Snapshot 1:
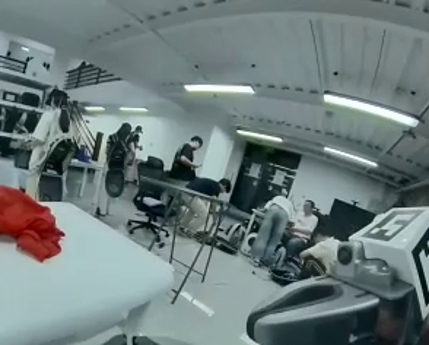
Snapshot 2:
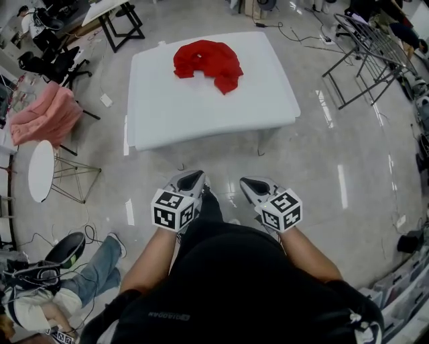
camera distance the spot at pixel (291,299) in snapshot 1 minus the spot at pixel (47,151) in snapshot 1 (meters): -1.50
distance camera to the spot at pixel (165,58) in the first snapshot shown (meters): 3.84
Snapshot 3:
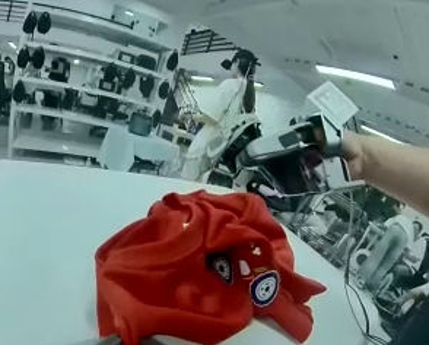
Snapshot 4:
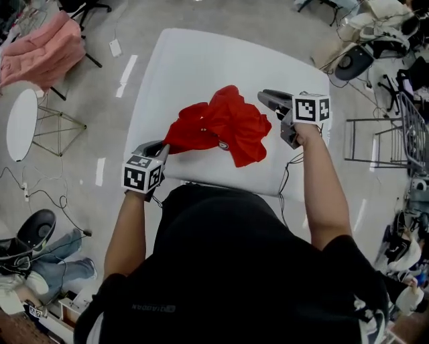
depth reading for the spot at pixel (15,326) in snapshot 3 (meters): 0.10
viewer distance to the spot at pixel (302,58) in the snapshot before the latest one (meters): 4.42
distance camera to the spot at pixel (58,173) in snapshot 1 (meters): 1.86
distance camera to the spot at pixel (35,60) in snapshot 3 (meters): 1.93
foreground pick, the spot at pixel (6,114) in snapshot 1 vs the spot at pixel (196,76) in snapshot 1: spot at pixel (6,114) in snapshot 1
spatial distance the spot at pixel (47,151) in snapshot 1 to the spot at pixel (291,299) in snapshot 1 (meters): 2.22
